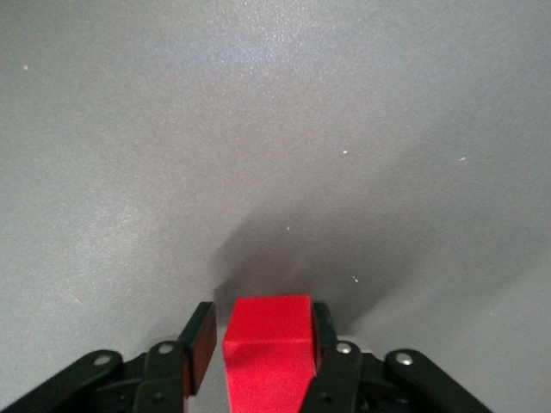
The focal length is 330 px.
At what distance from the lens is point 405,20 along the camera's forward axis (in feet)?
0.462

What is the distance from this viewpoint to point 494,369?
16.5 cm

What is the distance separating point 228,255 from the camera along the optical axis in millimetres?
158

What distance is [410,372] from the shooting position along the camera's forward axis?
10.0 centimetres

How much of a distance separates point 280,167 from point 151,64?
0.072m

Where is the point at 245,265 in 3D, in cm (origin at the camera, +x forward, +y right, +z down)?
(15.9, -1.5, 2.7)

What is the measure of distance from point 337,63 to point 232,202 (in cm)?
7.7

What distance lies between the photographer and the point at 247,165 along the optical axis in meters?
0.151

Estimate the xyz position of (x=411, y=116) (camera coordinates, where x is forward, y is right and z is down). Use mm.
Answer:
(147, 60, -41)

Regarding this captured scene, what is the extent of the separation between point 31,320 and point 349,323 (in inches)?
6.18

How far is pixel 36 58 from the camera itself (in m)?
0.144

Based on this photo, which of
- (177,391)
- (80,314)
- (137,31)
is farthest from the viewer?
(80,314)

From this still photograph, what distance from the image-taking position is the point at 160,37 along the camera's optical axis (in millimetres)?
143

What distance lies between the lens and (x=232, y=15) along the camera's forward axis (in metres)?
0.141

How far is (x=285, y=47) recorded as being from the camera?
143 mm

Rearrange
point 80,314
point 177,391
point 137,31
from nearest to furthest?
1. point 177,391
2. point 137,31
3. point 80,314

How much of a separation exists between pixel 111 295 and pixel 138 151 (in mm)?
71

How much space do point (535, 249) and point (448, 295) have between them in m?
0.045

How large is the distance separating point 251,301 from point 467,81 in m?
0.137

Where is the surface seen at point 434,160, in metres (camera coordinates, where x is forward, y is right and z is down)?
(0.150, 0.071, -0.021)

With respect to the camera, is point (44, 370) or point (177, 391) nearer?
point (177, 391)

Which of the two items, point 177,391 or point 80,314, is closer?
point 177,391
